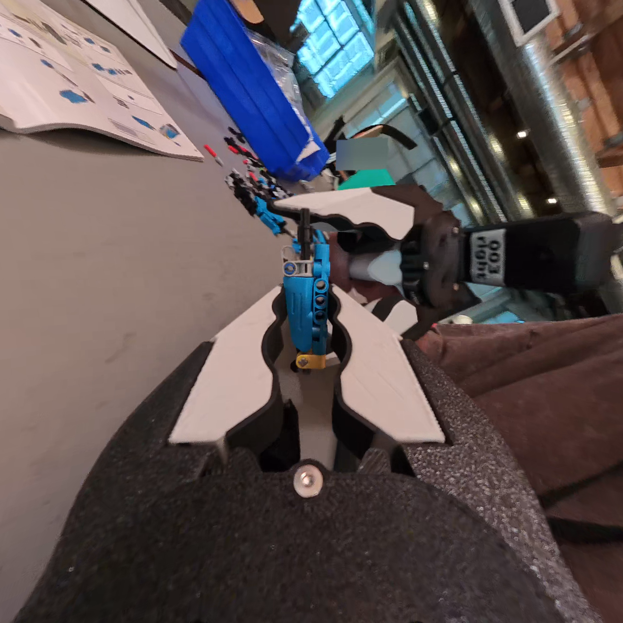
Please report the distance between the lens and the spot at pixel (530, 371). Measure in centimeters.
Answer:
32.3cm
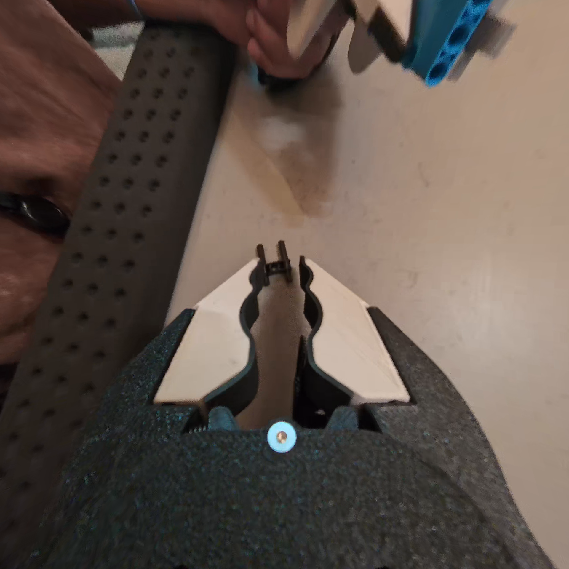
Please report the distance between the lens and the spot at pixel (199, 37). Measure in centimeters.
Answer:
20.6cm
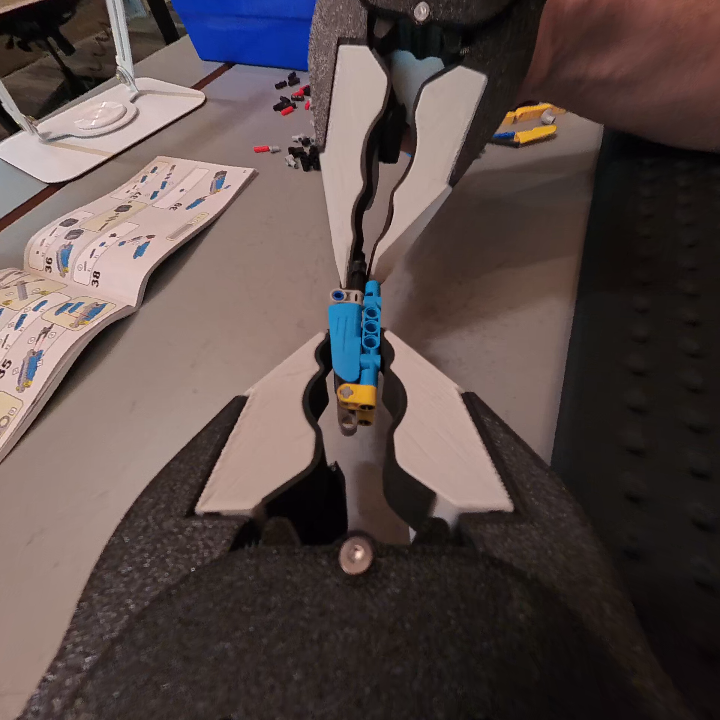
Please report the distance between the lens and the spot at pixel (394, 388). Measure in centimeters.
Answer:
10.5cm
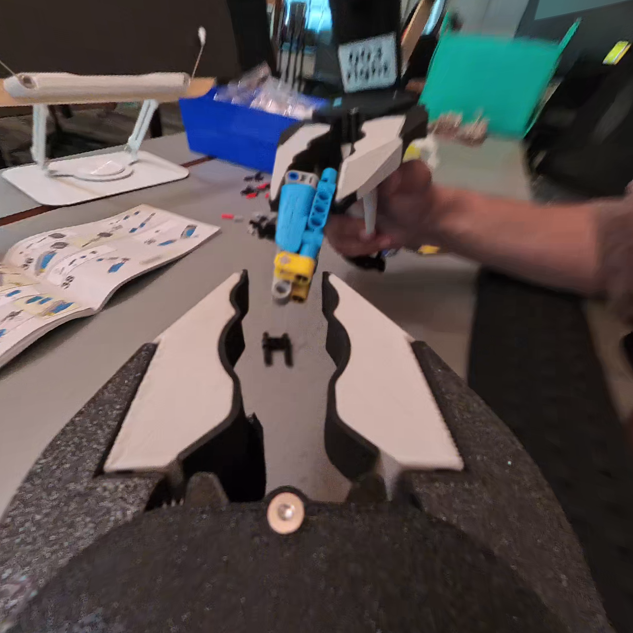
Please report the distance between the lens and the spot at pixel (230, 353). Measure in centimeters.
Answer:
9.6cm
